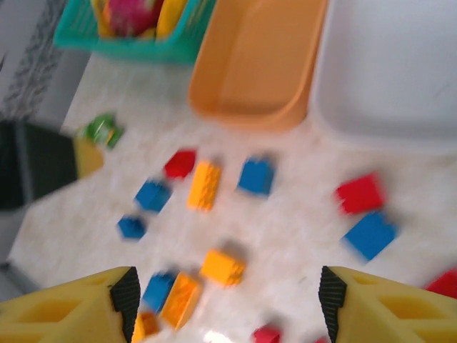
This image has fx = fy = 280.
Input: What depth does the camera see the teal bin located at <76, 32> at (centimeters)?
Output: 56.2 centimeters
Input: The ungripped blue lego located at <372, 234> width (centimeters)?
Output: 3.9 centimeters
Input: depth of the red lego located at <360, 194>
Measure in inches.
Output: 10.9 inches
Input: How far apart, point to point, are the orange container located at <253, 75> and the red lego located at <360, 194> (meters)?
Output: 0.236 meters
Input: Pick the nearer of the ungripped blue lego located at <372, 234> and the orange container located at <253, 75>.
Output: the ungripped blue lego
